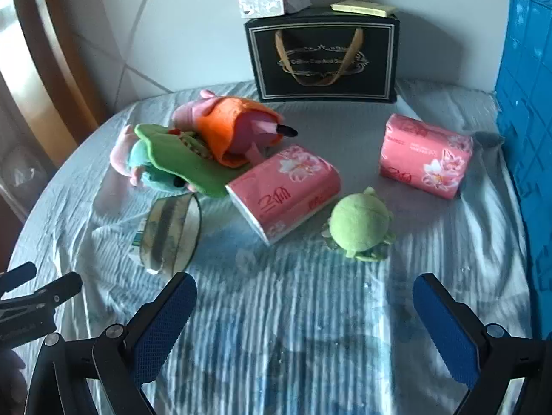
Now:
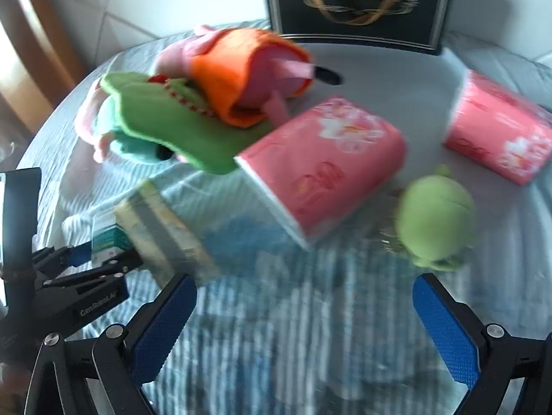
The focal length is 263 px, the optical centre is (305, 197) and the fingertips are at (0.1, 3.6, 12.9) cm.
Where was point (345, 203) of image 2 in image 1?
[293, 214]
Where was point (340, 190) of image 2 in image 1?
[287, 204]
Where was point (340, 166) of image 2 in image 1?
[288, 189]
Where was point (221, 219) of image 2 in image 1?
[215, 229]
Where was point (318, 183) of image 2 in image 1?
[273, 200]
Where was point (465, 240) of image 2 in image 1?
[382, 238]
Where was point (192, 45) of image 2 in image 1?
[198, 108]
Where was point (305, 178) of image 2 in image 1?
[266, 197]
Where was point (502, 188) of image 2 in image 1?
[430, 202]
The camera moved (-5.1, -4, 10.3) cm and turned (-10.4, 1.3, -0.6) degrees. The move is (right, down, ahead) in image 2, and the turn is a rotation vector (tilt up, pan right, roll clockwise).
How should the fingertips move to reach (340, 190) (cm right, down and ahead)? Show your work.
In image 1: (287, 204)
Lens distortion: small
Corrected for the turn = (287, 204) rotated by (10.4, -1.3, 0.6) degrees = (281, 156)
Parallax in x = 281 − 340 = -59 px
Pixels from centre = 281 − 305 = -24 px
Depth = (focal length × move right − pixels from centre × move ahead) / parallax = (263 × (-5.1) − (-24) × 10.3) / (-59) = (-1341.3 − (-247.2)) / (-59) = -1094.1 / (-59) = 18.5 cm
Right of the camera = (x − centre x) × depth / focal length = (340 − 305) × 18.5 / 263 = 2.5 cm
Down from the camera = (y − centre y) × depth / focal length = (190 − 197) × 18.5 / 263 = -0.5 cm
Offset = (right, down, depth) − fingertips = (2.5, -0.5, 18.5) − (0.1, 3.6, 12.9) = (2.4, -4.1, 5.6) cm
Between the fingers? no
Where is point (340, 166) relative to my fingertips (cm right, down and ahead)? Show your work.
In image 1: (288, 189)
Lens distortion: small
Corrected for the turn = (288, 189) rotated by (10.4, -1.3, 0.6) degrees = (282, 140)
Parallax in x = 282 − 340 = -58 px
Pixels from centre = 282 − 305 = -23 px
Depth = (focal length × move right − pixels from centre × move ahead) / parallax = (263 × (-5.1) − (-23) × 10.3) / (-58) = (-1341.3 − (-236.9)) / (-58) = -1104.4 / (-58) = 19.0 cm
Right of the camera = (x − centre x) × depth / focal length = (340 − 305) × 19.0 / 263 = 2.5 cm
Down from the camera = (y − centre y) × depth / focal length = (166 − 197) × 19.0 / 263 = -2.2 cm
Offset = (right, down, depth) − fingertips = (2.5, -2.2, 19.0) − (0.1, 3.6, 12.9) = (2.4, -5.8, 6.1) cm
Between the fingers? no
